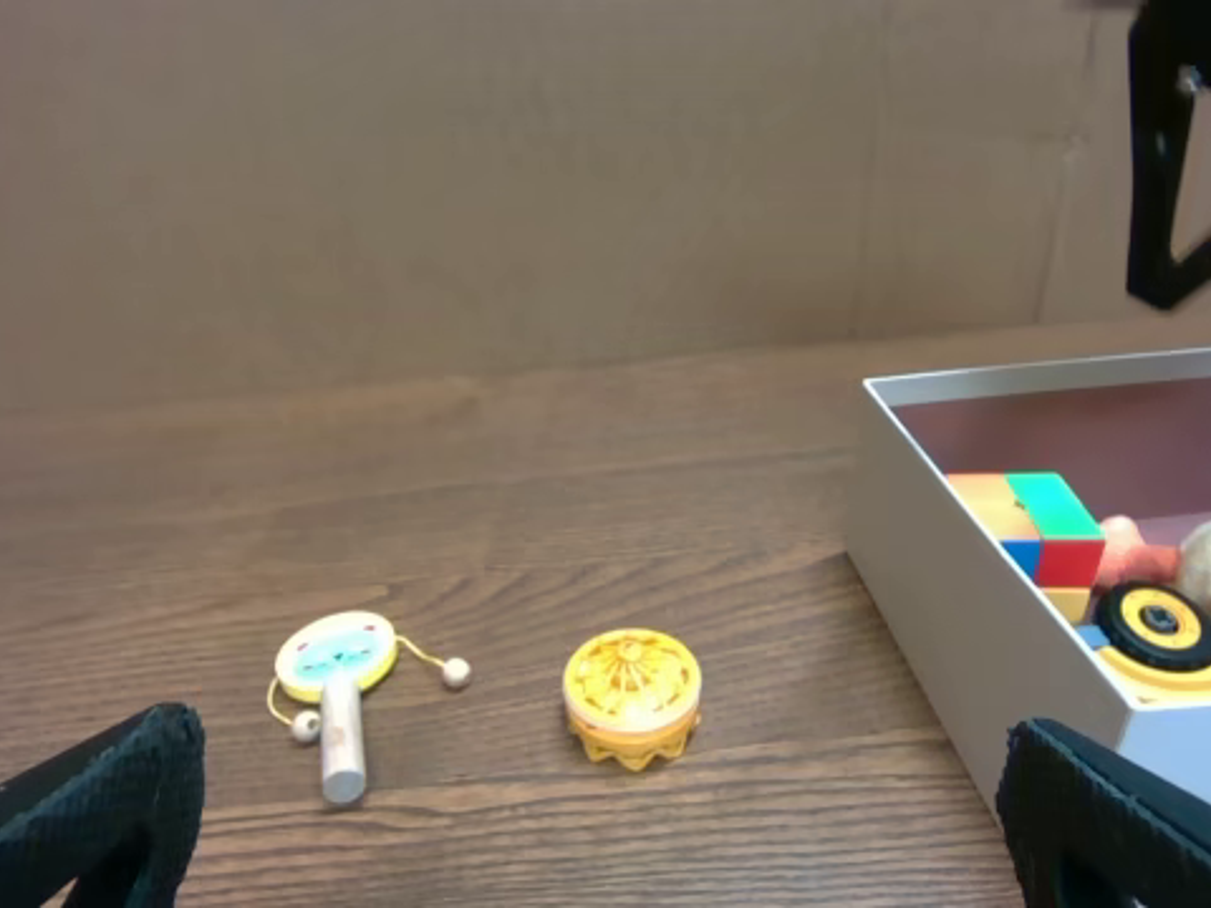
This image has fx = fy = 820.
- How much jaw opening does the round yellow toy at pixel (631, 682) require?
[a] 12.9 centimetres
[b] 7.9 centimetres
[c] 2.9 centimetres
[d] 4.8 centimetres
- d
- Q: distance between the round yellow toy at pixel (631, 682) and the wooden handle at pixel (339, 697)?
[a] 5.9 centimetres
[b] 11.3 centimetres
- b
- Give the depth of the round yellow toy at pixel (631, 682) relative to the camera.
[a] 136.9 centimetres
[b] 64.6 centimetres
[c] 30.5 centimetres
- c
